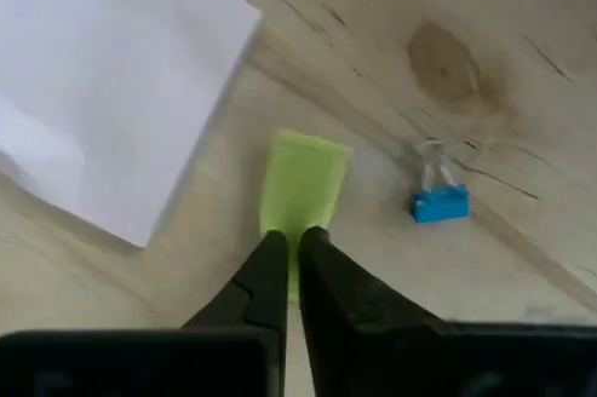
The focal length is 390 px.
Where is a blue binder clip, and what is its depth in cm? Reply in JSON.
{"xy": [438, 202], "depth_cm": 10.7}
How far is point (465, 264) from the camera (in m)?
0.112
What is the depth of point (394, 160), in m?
0.108
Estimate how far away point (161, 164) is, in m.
0.109
